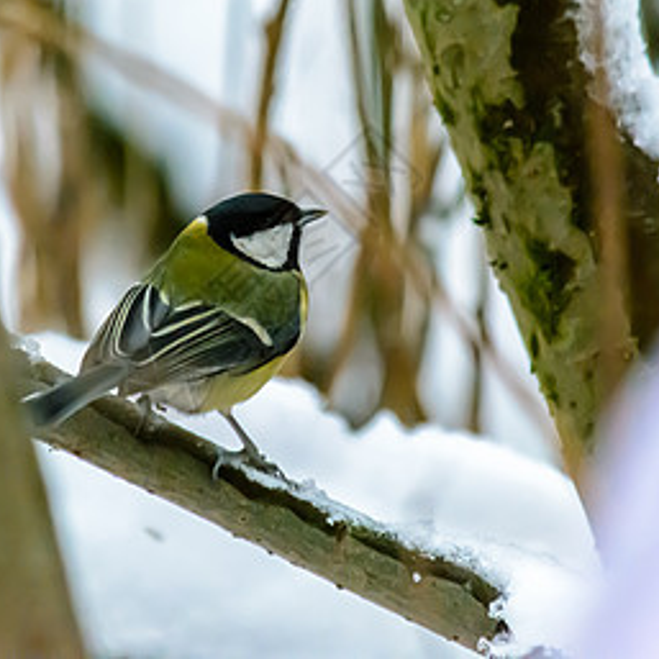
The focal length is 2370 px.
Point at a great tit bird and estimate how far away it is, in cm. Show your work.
Position in the image: (201, 319)
Edge pixels: (34, 424), (324, 211)
Span in pixels = √((324 − 34)² + (424 − 211)²) = 360 px
Actual span ≈ 12.8 cm
Depth = focal length × actual span / span in pixels = 2370 × 12.8 / 360 = 84.3 cm
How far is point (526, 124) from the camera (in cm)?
61.2
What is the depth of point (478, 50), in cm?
60.9
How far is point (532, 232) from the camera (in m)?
0.622
